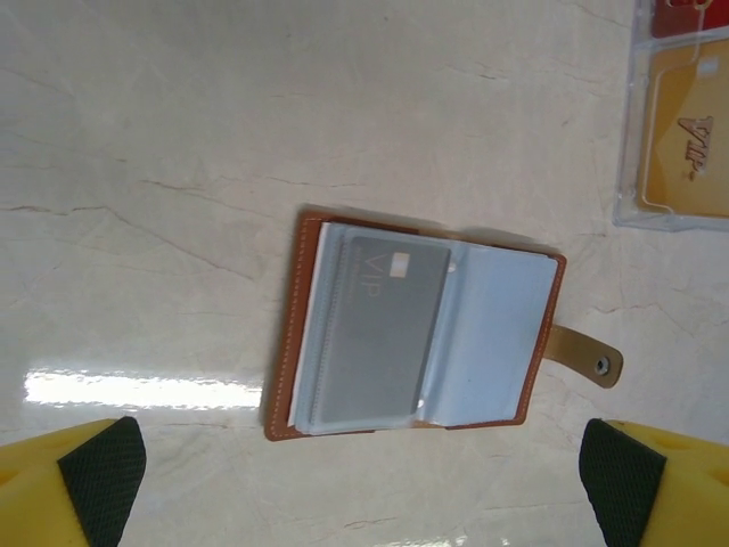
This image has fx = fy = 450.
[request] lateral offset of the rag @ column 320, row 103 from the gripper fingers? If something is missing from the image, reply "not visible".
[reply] not visible
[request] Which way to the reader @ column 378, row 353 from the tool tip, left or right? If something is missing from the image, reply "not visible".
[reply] not visible
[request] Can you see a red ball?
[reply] No
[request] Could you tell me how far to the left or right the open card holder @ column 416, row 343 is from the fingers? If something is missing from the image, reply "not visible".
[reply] About 2.8 cm right.
